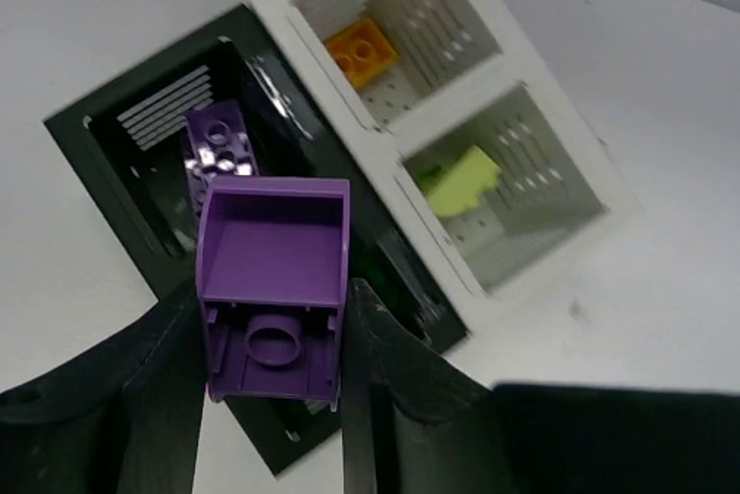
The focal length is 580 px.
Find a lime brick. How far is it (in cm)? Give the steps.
Pixel: (461, 181)
Opposite edges: (450, 168), (478, 204)
Span in pixels = sqrt((478 - 450)^2 + (204 - 168)^2) = 46 px
Actual span: about 2.6 cm
Depth = focal length * actual span / span in pixels = 580 * 2.6 / 46 = 32.8 cm
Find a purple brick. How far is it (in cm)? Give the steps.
Pixel: (272, 260)
Opposite edges: (264, 397), (278, 177)
Span in pixels = sqrt((278 - 264)^2 + (397 - 177)^2) = 220 px
Actual span: about 5.2 cm
Depth = focal length * actual span / span in pixels = 580 * 5.2 / 220 = 13.7 cm
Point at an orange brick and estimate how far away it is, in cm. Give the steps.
Pixel: (360, 49)
Opposite edges: (347, 28), (379, 75)
Span in pixels = sqrt((379 - 347)^2 + (75 - 28)^2) = 57 px
Actual span: about 3.5 cm
Depth = focal length * actual span / span in pixels = 580 * 3.5 / 57 = 35.6 cm
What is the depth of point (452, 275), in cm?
26.0
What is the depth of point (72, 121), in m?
0.25
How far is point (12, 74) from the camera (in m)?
0.38
